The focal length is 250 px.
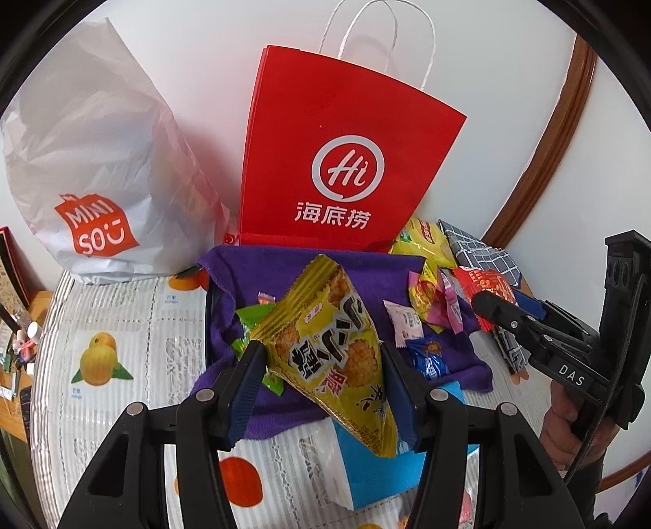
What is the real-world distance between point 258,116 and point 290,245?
0.561 ft

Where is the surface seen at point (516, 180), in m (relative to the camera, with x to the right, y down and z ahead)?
(0.532, -0.279, 0.480)

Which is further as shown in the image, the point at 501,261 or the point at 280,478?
the point at 501,261

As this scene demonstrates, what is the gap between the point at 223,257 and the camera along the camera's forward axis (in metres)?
0.288

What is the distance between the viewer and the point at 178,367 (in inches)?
8.48

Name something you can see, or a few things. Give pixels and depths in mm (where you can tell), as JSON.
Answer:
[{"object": "purple cloth", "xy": [366, 277], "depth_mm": 370}, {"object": "yellow triangular snack packet", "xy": [334, 346], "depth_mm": 102}, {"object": "fruit-print tablecloth", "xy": [114, 326], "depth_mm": 213}, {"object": "white plastic bag", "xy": [94, 163]}]

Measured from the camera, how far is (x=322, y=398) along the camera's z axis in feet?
0.334

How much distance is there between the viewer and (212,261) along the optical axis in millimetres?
269

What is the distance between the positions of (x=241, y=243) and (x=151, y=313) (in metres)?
0.143

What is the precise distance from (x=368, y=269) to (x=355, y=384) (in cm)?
28.2

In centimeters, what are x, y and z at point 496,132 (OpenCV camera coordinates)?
(37.7, -32.2, 36.4)

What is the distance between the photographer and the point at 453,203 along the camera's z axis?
19.66 inches

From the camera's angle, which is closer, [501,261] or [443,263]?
[443,263]

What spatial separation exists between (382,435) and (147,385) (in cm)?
22.4

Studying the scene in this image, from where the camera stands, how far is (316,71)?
16.1 cm

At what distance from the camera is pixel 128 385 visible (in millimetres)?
182

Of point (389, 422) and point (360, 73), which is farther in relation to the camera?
point (360, 73)

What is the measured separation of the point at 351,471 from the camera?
0.491ft
